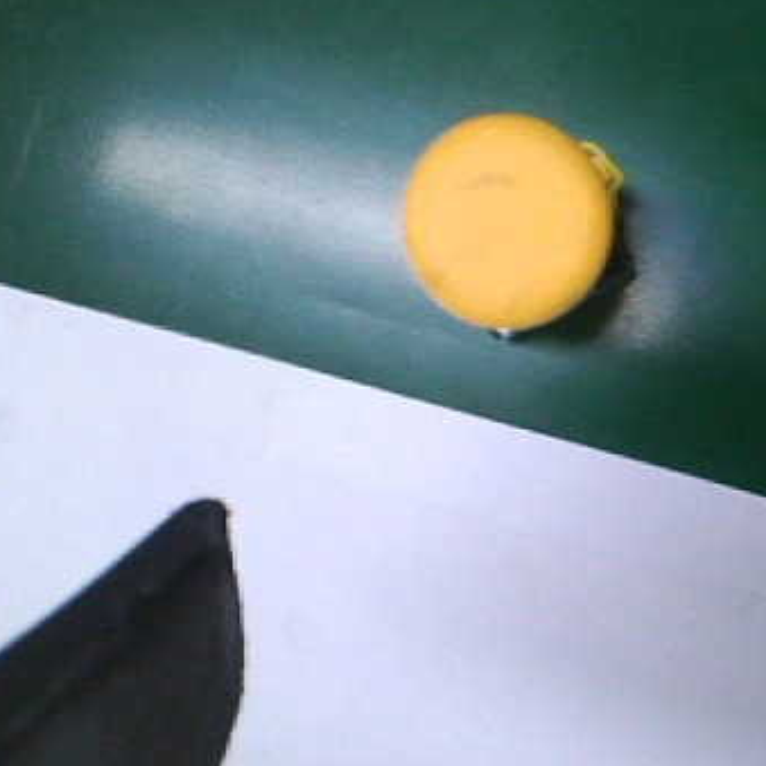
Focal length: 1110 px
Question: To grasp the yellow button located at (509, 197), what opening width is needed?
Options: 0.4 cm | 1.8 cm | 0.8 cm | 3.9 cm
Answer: 3.9 cm

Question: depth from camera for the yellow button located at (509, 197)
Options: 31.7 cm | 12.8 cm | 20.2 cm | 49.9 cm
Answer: 20.2 cm

